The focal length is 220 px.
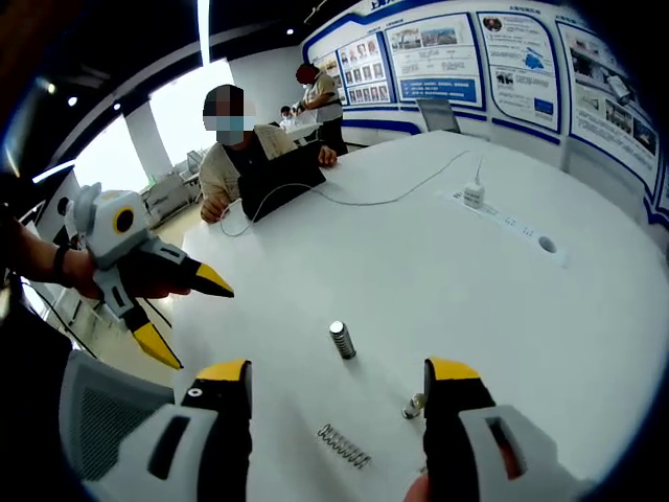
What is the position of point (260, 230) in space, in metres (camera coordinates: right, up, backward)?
(-0.165, 0.061, -0.443)

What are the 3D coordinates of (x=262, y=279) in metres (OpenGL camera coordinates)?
(-0.117, -0.032, -0.325)

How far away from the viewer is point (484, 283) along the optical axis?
23.3 centimetres

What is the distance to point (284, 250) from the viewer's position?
14.53 inches

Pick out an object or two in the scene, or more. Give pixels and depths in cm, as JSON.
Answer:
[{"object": "bare pin", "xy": [414, 406], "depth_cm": 11.6}, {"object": "loose spring", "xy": [345, 446], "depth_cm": 13.6}, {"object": "person", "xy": [235, 157], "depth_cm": 71.2}]

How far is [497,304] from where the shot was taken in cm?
20.7

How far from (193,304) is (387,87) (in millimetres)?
3043

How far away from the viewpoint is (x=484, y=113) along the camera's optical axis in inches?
53.35

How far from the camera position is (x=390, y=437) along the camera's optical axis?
5.50 inches

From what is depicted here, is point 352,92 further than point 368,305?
Yes

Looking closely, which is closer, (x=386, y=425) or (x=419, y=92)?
(x=386, y=425)

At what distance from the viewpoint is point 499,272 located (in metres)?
0.239

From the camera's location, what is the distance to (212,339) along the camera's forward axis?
253 mm

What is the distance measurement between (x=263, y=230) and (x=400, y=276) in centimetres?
30.0

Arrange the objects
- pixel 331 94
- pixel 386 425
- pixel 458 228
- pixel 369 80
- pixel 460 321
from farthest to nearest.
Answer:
pixel 369 80 > pixel 331 94 > pixel 458 228 > pixel 460 321 > pixel 386 425

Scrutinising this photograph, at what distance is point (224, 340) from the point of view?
0.250m

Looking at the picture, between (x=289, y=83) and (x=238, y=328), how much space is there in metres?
4.786

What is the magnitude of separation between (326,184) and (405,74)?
2.445 meters
